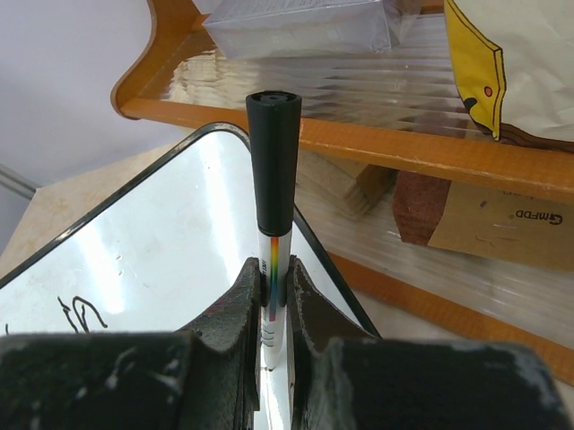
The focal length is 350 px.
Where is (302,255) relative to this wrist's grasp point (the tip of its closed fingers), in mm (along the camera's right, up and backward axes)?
(13, -2, -54)

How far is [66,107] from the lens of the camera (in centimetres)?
57.1

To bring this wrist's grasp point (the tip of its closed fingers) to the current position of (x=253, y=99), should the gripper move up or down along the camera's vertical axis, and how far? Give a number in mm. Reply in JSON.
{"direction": "up", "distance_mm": 47}

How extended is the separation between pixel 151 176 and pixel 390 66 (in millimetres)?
174

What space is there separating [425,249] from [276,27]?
0.718ft

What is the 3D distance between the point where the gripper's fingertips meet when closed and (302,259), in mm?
55

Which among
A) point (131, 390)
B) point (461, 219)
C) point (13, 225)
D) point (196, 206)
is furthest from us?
point (13, 225)

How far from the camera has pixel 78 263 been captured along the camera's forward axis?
233 millimetres

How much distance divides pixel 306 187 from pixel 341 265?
92 mm

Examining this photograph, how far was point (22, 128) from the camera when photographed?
624 mm

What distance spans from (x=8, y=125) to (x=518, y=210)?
2.544 feet

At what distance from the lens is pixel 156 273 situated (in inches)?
8.65

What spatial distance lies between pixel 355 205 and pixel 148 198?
18.0 cm

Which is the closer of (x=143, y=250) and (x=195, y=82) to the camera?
(x=143, y=250)

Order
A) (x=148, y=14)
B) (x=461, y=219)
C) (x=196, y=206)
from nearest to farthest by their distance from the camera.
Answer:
1. (x=196, y=206)
2. (x=461, y=219)
3. (x=148, y=14)

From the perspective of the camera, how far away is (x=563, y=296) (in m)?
0.247

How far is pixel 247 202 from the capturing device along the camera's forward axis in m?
0.209

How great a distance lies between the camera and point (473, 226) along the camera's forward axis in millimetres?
229

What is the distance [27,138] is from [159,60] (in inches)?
17.18

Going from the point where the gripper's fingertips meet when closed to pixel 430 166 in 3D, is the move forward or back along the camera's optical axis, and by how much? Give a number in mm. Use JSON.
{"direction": "forward", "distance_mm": 20}

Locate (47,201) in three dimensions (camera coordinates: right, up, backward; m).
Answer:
(-0.485, 0.034, -0.705)

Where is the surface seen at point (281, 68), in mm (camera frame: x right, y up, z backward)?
(-5, 127, -297)

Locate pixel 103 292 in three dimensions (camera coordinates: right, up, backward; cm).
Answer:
(-12.0, -4.9, -22.8)

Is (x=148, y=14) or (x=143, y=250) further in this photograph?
(x=148, y=14)

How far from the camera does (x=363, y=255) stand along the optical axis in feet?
1.083

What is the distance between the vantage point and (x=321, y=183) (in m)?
0.316
